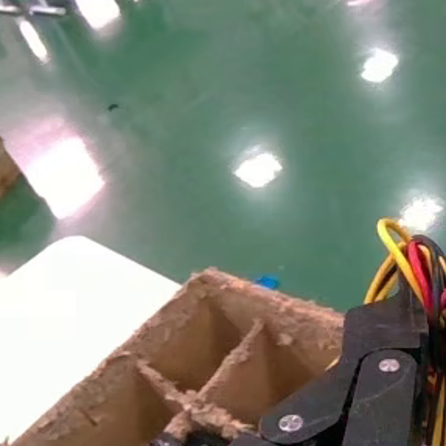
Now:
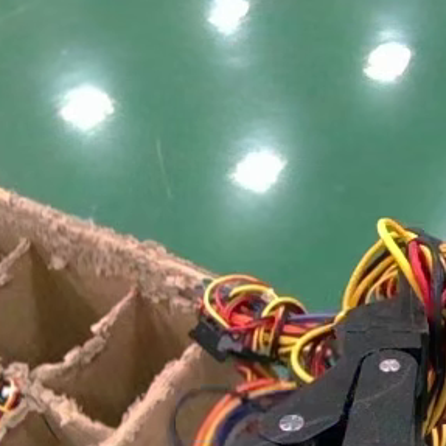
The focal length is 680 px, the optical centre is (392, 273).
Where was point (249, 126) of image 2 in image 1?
[411, 178]
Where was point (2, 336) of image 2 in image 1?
[247, 405]
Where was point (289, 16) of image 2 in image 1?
[441, 66]
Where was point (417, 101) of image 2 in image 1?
out of view
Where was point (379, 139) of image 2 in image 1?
out of view
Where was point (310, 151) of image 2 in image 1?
out of view
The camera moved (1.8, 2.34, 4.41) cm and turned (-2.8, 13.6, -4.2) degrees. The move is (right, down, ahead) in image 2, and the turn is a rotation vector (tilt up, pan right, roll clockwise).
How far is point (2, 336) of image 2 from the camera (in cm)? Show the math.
Same point in image 1: (247, 405)
Lens distortion: small
Corrected for the turn = (247, 405) rotated by (2.8, -13.6, 4.2) degrees = (59, 362)
Shift in x = 59 - 2 = 57 px
Pixels from centre = 59 - 392 = -333 px
Depth = (focal length * move right - pixels from centre * move ahead) / shift = (680 * 1.8 - (-333) * 4.41) / 57 = (1224 - (-1468.53)) / 57 = 2692.53 / 57 = 47.2 cm
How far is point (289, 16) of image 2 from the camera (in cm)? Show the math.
Same point in image 1: (441, 66)
Lens distortion: small
Corrected for the turn = (441, 66) rotated by (2.8, -13.6, 4.2) degrees = (295, 25)
Shift in y = 25 - 16 = 9 px, too small to triangulate
Depth by eye: about 276.6 cm
